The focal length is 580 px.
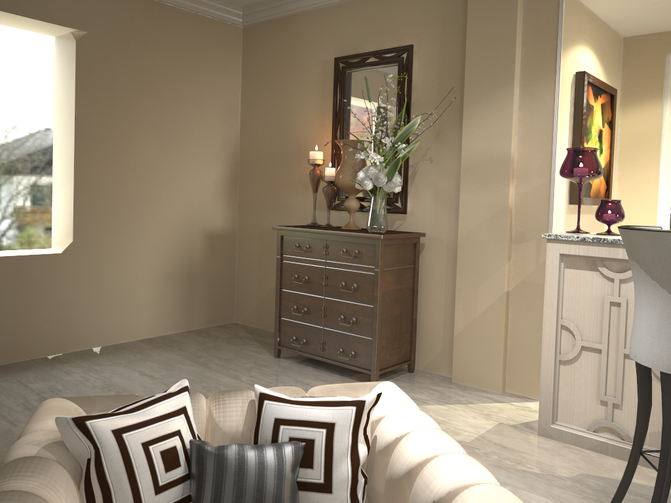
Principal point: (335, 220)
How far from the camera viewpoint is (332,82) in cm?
383

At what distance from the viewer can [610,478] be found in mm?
2127

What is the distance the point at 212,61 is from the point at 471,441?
3.11 metres

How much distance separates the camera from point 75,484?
0.98 m

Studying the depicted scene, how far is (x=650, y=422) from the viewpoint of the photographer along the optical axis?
7.37 feet

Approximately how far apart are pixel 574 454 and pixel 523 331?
76 centimetres

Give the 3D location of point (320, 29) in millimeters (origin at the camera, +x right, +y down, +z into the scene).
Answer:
(-99, -1279, 3892)

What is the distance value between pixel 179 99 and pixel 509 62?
2.23 metres

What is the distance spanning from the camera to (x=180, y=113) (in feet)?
13.2

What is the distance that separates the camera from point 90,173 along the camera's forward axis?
3.56 m

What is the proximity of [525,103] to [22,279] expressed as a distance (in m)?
2.92

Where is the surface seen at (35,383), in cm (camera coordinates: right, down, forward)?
(-152, 83, 295)

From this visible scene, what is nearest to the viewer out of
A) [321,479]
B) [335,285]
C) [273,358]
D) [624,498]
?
[321,479]

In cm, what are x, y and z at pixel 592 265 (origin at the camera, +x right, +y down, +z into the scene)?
(106, 19, 238)

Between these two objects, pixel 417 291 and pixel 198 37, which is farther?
pixel 198 37

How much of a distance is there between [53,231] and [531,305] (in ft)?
9.52

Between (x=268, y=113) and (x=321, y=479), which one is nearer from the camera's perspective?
(x=321, y=479)

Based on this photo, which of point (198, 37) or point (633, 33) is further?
point (198, 37)

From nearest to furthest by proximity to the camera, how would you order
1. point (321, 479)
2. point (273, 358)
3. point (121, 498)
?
point (121, 498) → point (321, 479) → point (273, 358)

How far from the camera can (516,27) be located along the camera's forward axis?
2950 mm

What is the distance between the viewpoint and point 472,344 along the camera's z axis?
3122 mm

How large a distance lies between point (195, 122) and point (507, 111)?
7.24ft

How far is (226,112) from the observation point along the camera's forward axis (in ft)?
14.2
